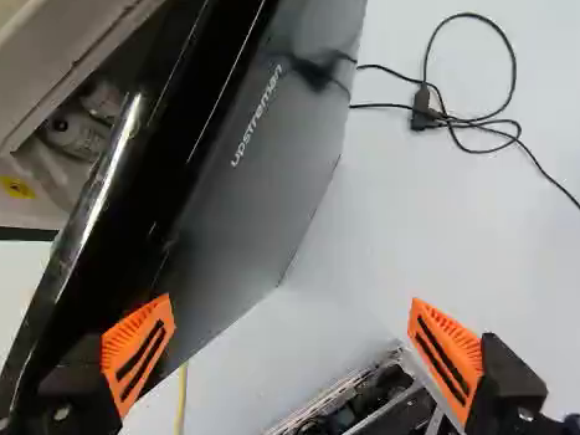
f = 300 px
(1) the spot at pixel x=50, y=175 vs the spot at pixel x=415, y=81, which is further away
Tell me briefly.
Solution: the spot at pixel x=415, y=81
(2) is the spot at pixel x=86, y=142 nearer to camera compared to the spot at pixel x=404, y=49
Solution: yes
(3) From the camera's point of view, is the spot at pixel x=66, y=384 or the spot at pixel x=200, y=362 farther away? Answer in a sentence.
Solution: That would be the spot at pixel x=200, y=362.
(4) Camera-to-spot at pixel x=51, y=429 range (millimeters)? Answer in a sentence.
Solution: Its depth is about 92 millimetres.
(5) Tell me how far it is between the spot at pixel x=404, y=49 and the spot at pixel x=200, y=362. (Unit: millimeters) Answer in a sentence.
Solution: I'd say 1167 millimetres.
